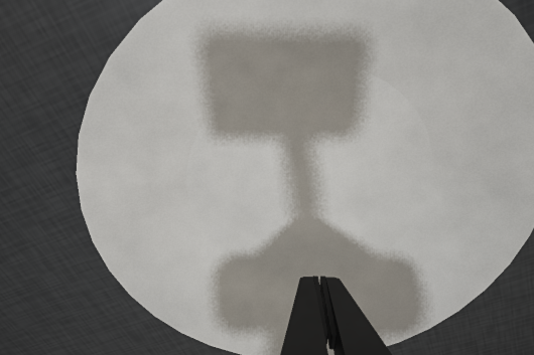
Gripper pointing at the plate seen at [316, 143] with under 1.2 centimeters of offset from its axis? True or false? false
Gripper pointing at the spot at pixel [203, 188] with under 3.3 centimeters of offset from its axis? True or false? false
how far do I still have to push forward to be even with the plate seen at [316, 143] 75 millimeters forward.
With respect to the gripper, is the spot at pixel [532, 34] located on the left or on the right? From what I can see, right.
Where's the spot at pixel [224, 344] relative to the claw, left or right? Easy: left.
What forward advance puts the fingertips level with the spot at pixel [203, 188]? Something like 73 millimeters.
